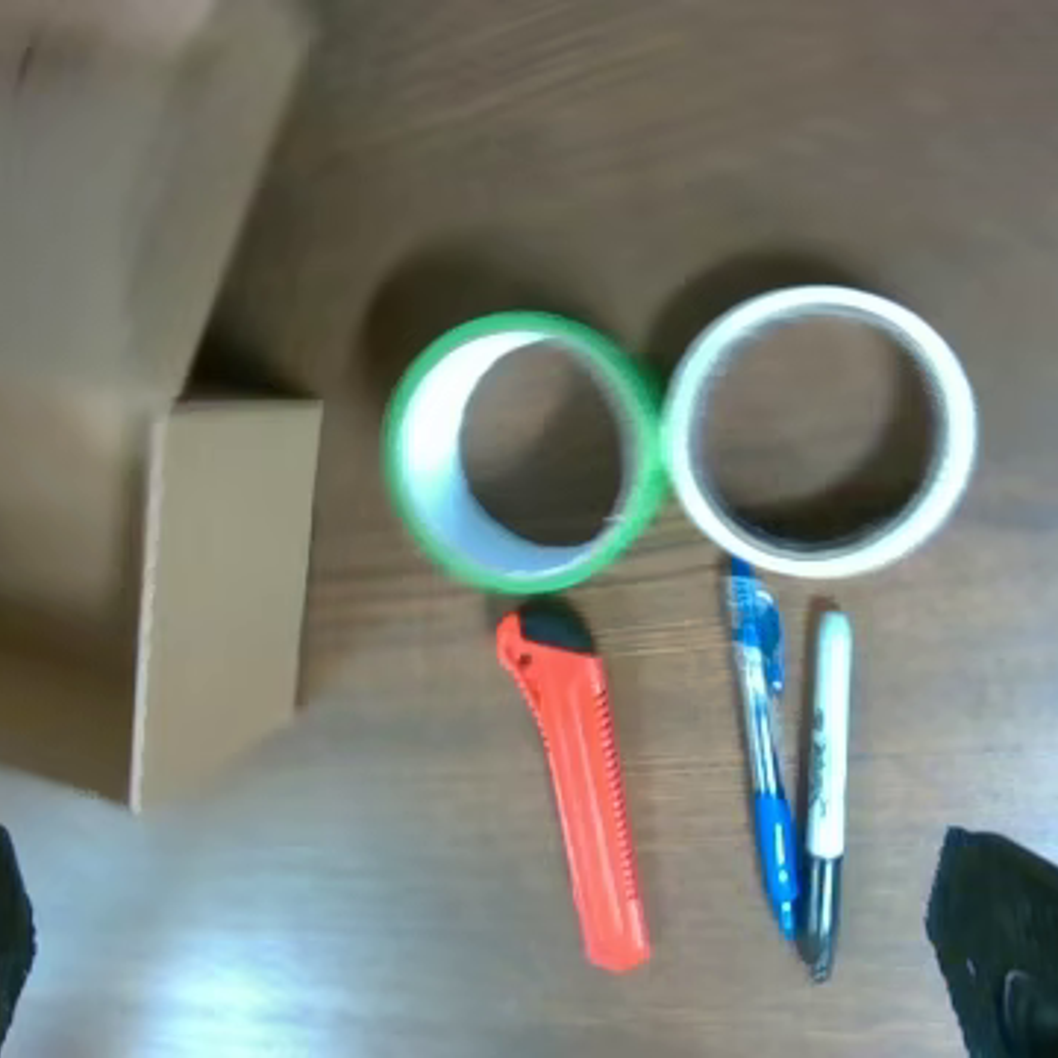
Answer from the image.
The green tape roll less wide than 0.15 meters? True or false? True
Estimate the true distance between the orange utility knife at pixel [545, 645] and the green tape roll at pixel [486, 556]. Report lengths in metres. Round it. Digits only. 0.05
